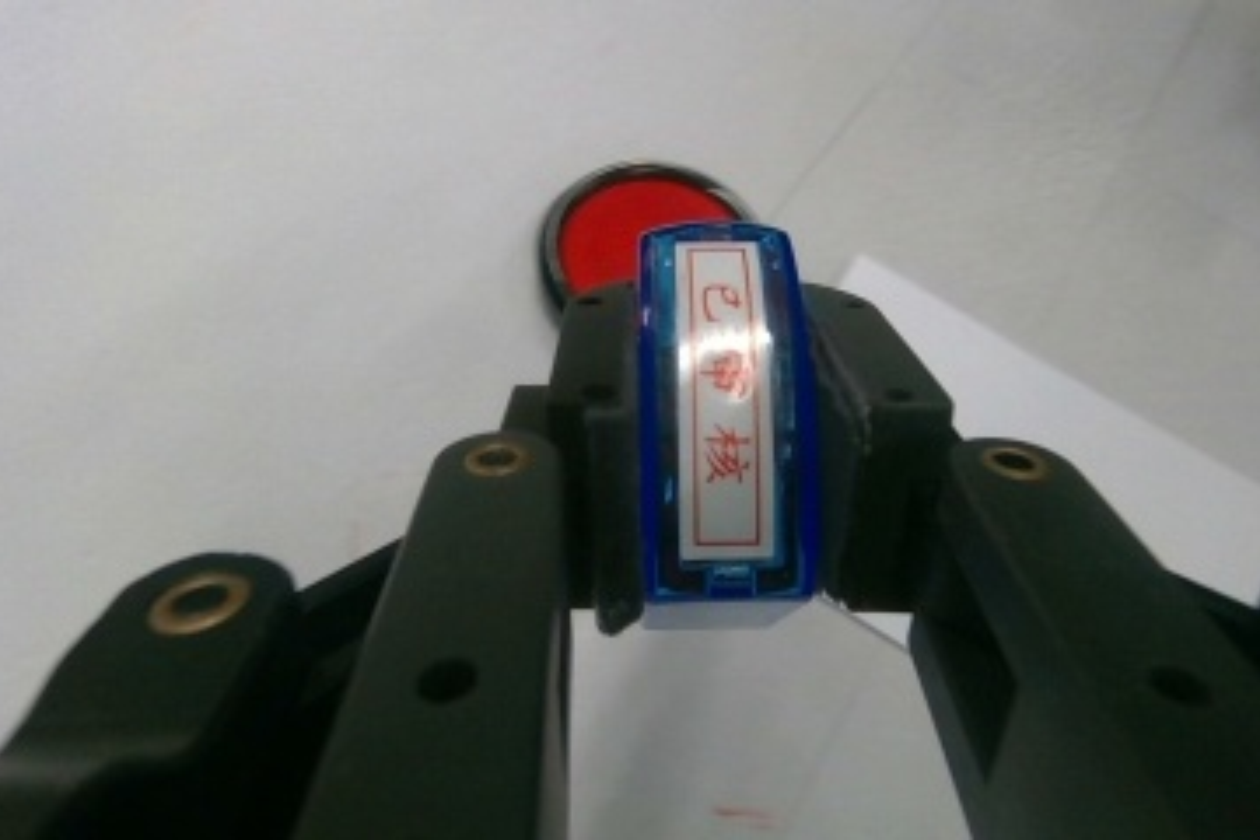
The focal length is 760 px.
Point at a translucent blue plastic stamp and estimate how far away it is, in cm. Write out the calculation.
Location: (726, 351)
Edge pixels: (721, 224), (732, 599)
Size in pixels = √((732 − 721)² + (599 − 224)²) = 375 px
Actual size ≈ 5.2 cm
Distance from the camera = focal length × actual size / size in pixels = 760 × 5.2 / 375 = 10.5 cm
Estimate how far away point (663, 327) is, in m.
0.10
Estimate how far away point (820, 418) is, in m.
0.10
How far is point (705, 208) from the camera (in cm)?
22.9
